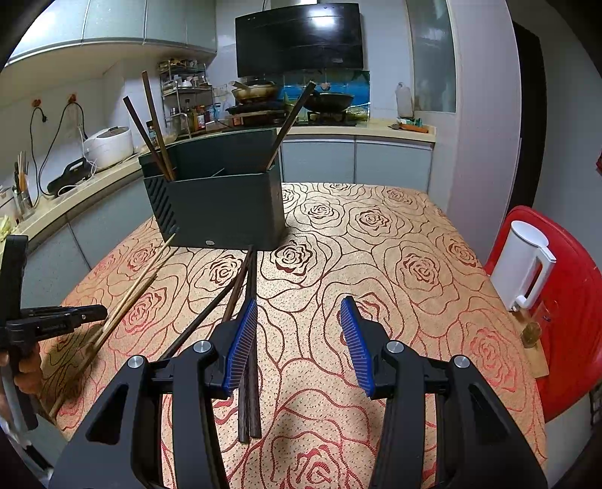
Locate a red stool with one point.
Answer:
[572,301]

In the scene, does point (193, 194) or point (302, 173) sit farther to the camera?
point (302, 173)

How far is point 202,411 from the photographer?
0.048 meters

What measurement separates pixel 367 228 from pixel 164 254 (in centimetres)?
33.8

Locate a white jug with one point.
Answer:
(523, 259)

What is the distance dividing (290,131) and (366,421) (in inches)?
44.40

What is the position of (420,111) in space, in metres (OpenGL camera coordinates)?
(0.715, 0.800, -1.059)

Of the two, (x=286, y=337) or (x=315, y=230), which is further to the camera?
(x=315, y=230)

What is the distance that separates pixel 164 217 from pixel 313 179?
91.1 cm

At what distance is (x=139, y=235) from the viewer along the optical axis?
1.333 feet

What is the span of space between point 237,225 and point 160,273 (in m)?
0.138

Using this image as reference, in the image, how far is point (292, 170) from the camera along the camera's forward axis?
113.7 cm

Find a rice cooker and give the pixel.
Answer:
(109,145)

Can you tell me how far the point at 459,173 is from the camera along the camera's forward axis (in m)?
0.691

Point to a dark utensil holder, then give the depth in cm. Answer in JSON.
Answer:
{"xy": [222, 205], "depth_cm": 29.7}

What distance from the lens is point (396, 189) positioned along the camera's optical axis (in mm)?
517

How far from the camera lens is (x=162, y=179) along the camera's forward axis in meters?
0.287

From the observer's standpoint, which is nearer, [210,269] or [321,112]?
[210,269]

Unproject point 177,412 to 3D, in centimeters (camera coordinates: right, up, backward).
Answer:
(-3.4, -4.6, -4.6)

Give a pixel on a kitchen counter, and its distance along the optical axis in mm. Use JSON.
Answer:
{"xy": [105, 181], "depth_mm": 574}

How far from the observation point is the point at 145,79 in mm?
184

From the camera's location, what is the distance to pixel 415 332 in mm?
197
